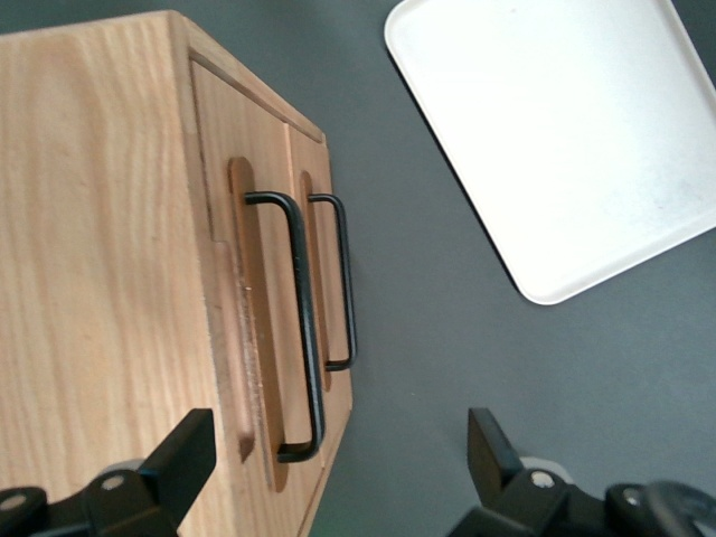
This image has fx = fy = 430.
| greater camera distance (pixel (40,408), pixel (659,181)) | pixel (659,181) |
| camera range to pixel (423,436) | 55.8 cm |
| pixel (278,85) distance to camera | 51.4 cm |
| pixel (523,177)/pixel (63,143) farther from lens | pixel (523,177) |
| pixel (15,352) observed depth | 22.3 cm |
